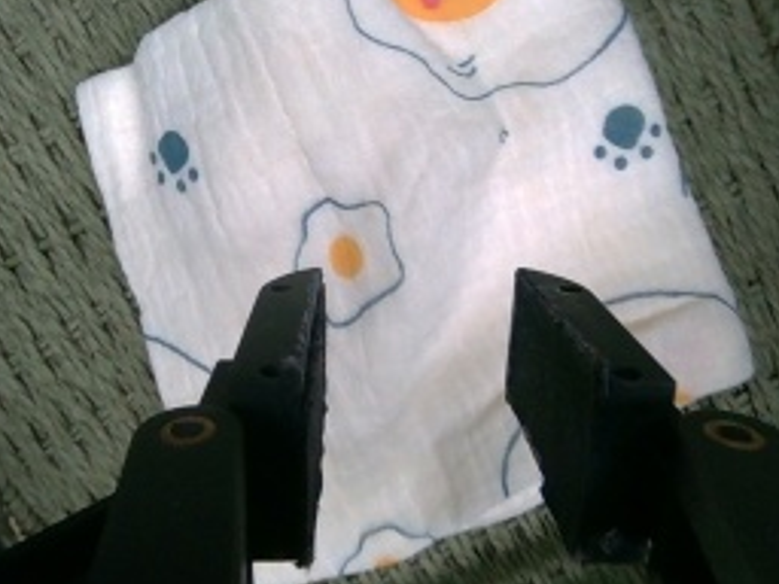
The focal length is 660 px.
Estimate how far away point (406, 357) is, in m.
0.166
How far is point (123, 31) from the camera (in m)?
0.179
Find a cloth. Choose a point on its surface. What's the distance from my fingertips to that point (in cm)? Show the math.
Where the fingertips would meet: pixel (418, 327), depth ≈ 11.4 cm
Cloth: pixel (381, 123), depth ≈ 15.7 cm
Ahead = object depth − fingertip depth = 15.7 − 11.4 = 4.3 cm
Right of the fingertips ≈ -0.5 cm
Down from the fingertips ≈ -4.5 cm
Straight-line distance = √(ahead² + right² + down²) = √(4.3² + (-0.5)² + (-4.5)²) = 6.2 cm
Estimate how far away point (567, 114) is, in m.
0.162
